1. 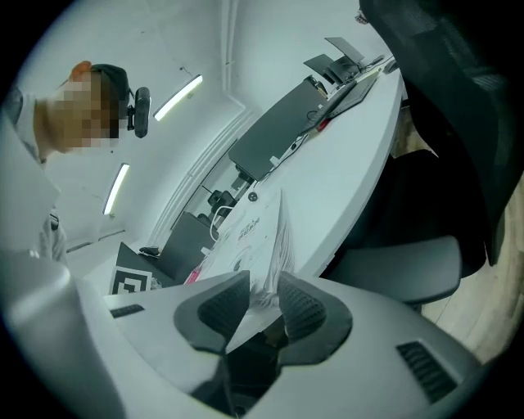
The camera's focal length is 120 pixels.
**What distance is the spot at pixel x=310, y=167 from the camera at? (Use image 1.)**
I'd estimate 28.4 centimetres.

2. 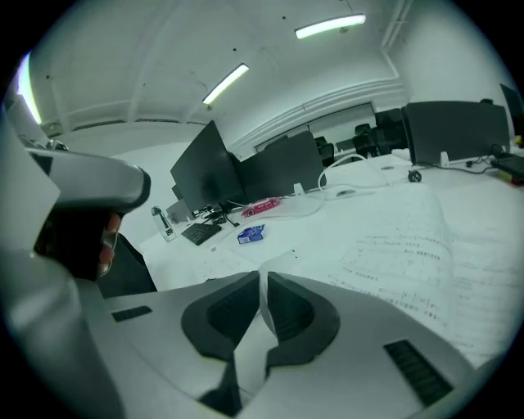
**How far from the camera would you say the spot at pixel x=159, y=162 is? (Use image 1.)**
256.3 centimetres or so.

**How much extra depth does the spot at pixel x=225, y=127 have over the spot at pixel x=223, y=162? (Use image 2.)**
292.6 centimetres behind.

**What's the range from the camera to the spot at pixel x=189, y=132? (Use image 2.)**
The spot at pixel x=189, y=132 sits about 300.2 centimetres away.

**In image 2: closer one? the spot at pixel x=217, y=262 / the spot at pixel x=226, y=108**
Should be the spot at pixel x=217, y=262.

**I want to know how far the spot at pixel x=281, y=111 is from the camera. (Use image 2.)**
260.4 centimetres or so.

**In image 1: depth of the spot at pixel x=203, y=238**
65.5 centimetres.

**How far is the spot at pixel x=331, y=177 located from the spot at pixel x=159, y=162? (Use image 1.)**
393.6 centimetres or so.

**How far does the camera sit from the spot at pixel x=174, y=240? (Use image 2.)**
That's 68.2 centimetres.

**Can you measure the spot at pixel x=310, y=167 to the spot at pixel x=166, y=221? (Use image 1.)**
406.1 centimetres

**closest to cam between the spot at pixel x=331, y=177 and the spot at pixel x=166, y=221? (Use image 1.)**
The spot at pixel x=331, y=177 is closer to the camera.

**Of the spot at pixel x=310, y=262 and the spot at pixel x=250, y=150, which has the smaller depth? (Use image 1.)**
The closer one is the spot at pixel x=310, y=262.

